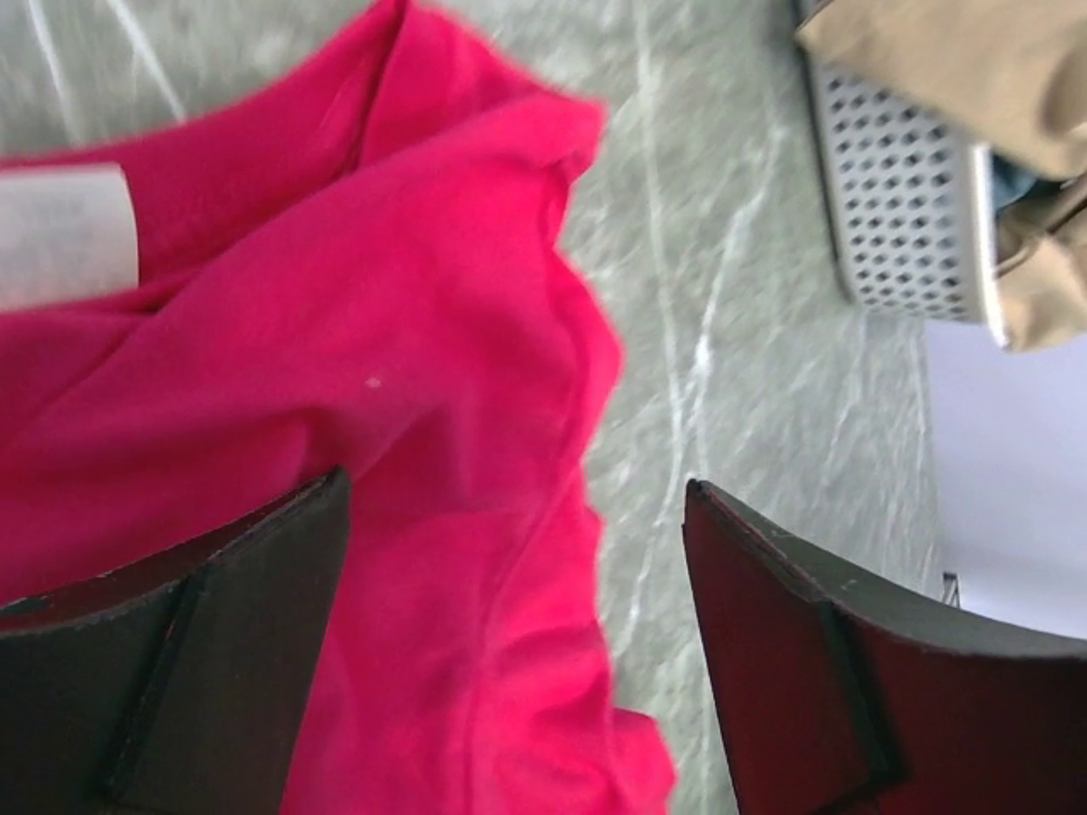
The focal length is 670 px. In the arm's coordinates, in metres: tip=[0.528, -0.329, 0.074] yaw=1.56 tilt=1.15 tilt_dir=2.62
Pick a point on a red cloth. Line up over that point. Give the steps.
Red cloth: pixel (357, 301)
Where the gripper would land: (430, 483)
Offset right in the picture ≈ -0.023 m
Offset up in the picture ≈ 0.042 m
Picture right, in the arm's axes = (cos(yaw), sin(yaw)) = (cos(1.56), sin(1.56)) = (0.011, 1.000)
Picture up, in the arm's axes = (-sin(yaw), cos(yaw)) = (-1.000, 0.011)
Move = offset right × picture right + offset up × picture up = -0.023 × (0.011, 1.000) + 0.042 × (-1.000, 0.011) = (-0.042, -0.023) m
Goal = tip + move = (0.528, -0.329) + (-0.042, -0.023) = (0.486, -0.352) m
Distance to move = √((-0.042)² + (-0.023)²) = 0.048 m
Lined up to begin with (within 0.02 m)? 0.048 ≥ 0.02, so no
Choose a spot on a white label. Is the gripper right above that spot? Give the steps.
White label: pixel (65, 216)
Where the gripper would land: (430, 483)
Offset right in the picture ≈ -0.081 m
Offset up in the picture ≈ 0.047 m
Picture right, in the arm's axes = (cos(yaw), sin(yaw)) = (cos(1.56), sin(1.56)) = (0.011, 1.000)
Picture up, in the arm's axes = (-sin(yaw), cos(yaw)) = (-1.000, 0.011)
Move = offset right × picture right + offset up × picture up = -0.081 × (0.011, 1.000) + 0.047 × (-1.000, 0.011) = (-0.048, -0.080) m
Goal = tip + move = (0.528, -0.329) + (-0.048, -0.080) = (0.480, -0.409) m
Distance to move = √((-0.048)² + (-0.080)²) = 0.093 m
Lined up (within 0.02 m)? 0.093 ≥ 0.02, so no
